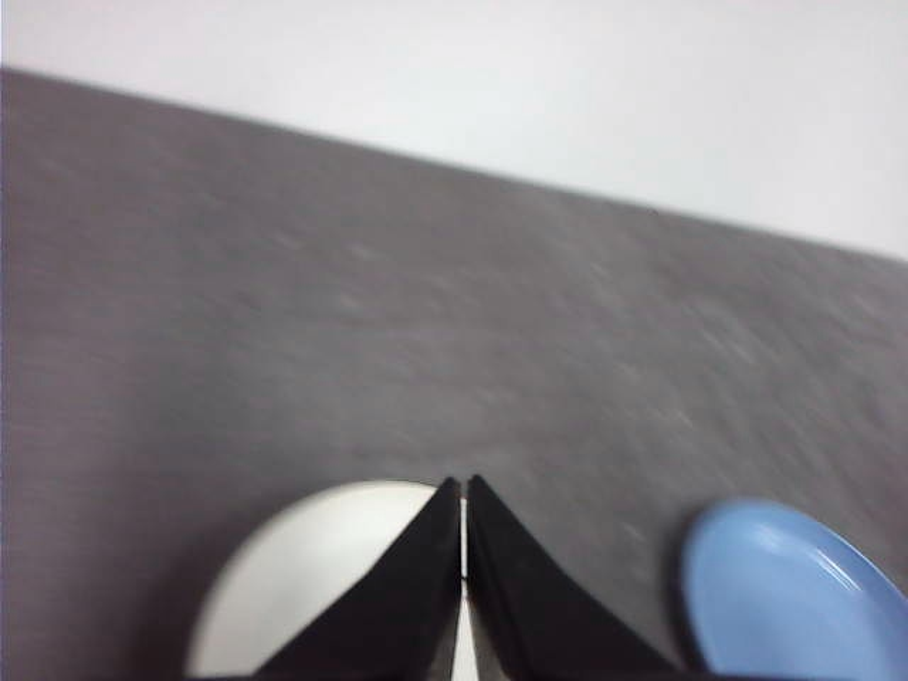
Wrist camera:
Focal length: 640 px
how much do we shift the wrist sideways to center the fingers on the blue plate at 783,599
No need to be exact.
0.23 metres to the right

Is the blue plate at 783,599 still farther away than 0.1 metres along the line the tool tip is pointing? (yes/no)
yes

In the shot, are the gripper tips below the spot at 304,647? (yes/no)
no

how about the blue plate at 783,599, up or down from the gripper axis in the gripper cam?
down

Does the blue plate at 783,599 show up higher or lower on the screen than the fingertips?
lower

